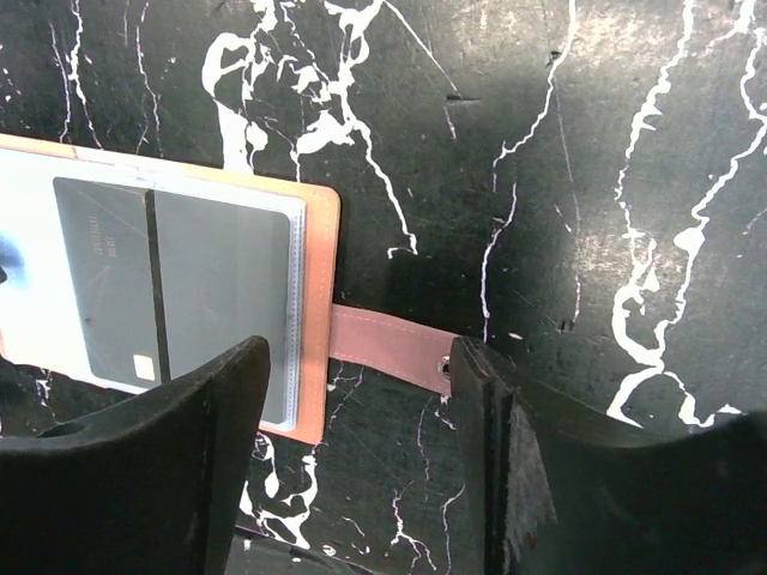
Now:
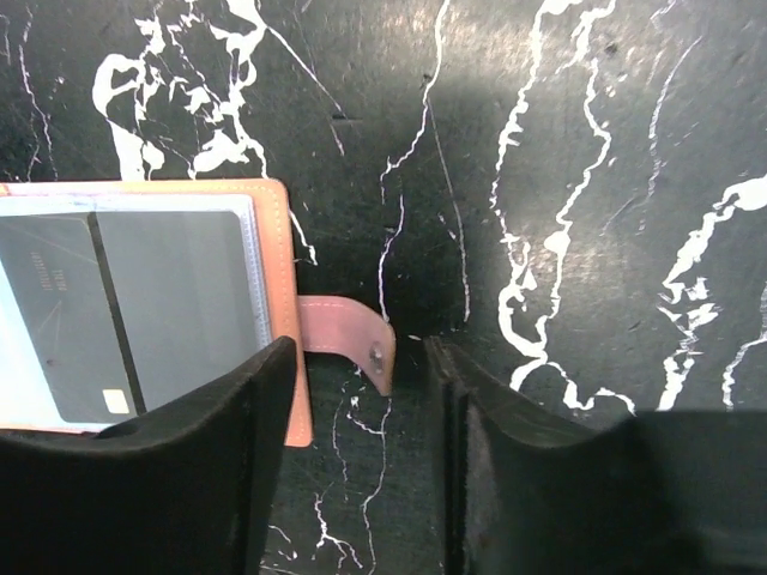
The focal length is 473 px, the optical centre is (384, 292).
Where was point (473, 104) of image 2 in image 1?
[606, 84]
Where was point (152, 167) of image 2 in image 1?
[255, 148]
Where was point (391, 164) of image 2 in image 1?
[506, 149]
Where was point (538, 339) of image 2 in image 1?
[656, 346]
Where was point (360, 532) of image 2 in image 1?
[437, 533]
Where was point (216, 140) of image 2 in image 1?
[321, 121]
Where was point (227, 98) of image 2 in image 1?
[336, 77]
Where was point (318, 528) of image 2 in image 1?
[394, 525]
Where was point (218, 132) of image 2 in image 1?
[324, 112]
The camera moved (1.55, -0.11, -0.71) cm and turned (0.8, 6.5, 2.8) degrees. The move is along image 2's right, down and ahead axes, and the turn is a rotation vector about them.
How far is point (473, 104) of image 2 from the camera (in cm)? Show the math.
Match in image 1: (606, 84)
Lens distortion: small
Without the rotation = (606, 84) rotated by (-0.8, -6.5, -2.8) degrees = (533, 92)
Shift in x = 533 − 473 = 60 px
Pixels from centre = 533 − 384 = 149 px
Depth = (focal length × move right − pixels from centre × move ahead) ÷ shift = (473 × 1.55 − 149 × (-0.71)) ÷ 60 = (733.15 − (-105.79)) ÷ 60 = 838.94 ÷ 60 = 14.0 cm
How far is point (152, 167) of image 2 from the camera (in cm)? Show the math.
Match in image 1: (255, 148)
Lens distortion: small
Without the rotation = (255, 148) rotated by (-0.8, -6.5, -2.8) degrees = (189, 158)
Shift in x = 189 − 152 = 37 px
Pixels from centre = 189 − 384 = -195 px
Depth = (focal length × move right − pixels from centre × move ahead) ÷ shift = (473 × 1.55 − (-195) × (-0.71)) ÷ 37 = (733.15 − 138.45) ÷ 37 = 594.7 ÷ 37 = 16.1 cm
